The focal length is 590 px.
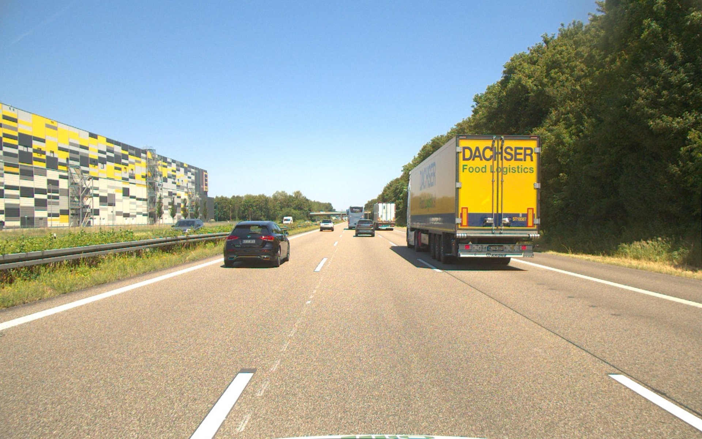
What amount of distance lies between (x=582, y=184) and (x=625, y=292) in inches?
915

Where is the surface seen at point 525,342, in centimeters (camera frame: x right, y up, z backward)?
(216, -154, -755)

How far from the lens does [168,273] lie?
663 inches

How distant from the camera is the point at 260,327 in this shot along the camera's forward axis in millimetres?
8490

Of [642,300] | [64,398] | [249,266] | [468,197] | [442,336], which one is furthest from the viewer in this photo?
[249,266]

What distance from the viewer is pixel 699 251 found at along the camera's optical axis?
21.3 metres

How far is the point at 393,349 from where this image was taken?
23.2ft

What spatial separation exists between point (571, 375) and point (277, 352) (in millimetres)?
3275

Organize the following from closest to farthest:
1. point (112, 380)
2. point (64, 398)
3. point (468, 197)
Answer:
point (64, 398) < point (112, 380) < point (468, 197)

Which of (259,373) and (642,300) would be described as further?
(642,300)

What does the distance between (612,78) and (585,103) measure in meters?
7.68

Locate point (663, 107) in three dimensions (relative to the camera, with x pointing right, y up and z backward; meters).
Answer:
(12.99, 4.39, -25.02)

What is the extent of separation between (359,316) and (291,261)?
12.2 m

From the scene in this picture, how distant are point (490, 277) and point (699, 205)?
42.7 ft

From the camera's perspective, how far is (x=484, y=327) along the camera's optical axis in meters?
8.44

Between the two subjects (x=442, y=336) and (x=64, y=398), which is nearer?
(x=64, y=398)

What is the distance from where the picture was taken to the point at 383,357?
663 cm

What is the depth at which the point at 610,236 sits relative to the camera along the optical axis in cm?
3058

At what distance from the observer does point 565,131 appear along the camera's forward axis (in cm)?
3799

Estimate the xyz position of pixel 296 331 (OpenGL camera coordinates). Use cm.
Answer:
(-82, -150, -800)

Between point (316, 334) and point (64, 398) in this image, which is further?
point (316, 334)

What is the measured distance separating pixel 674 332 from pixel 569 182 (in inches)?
1261

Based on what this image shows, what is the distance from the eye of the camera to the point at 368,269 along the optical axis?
18090 millimetres
